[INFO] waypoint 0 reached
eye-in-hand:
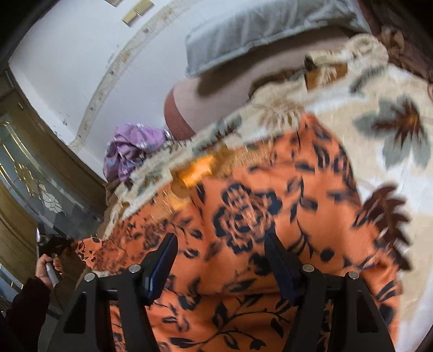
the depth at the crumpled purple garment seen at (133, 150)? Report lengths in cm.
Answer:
57.4
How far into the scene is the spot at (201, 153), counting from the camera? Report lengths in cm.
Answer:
39.5
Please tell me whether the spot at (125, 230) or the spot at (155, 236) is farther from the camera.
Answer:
spot at (125, 230)
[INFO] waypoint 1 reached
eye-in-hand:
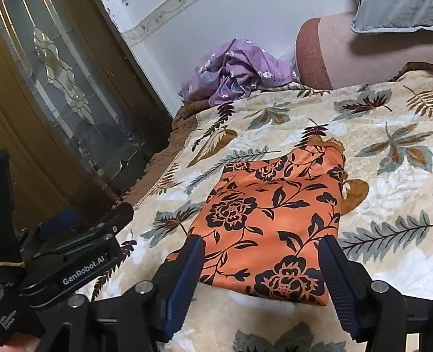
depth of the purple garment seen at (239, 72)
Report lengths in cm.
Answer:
73.6
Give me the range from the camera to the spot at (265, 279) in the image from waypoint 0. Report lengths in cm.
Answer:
11.7
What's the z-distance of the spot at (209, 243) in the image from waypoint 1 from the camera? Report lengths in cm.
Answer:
35.3
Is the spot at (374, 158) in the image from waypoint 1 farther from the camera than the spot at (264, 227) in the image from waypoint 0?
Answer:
yes
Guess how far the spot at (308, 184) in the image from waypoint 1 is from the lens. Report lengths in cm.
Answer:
34.2
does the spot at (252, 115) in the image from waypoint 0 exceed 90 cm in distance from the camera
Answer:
no
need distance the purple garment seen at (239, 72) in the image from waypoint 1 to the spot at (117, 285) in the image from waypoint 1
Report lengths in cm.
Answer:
68.8
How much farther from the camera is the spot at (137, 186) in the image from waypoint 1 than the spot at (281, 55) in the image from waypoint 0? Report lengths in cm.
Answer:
47.8
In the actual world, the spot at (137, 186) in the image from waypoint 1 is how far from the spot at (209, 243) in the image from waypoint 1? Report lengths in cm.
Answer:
51.6
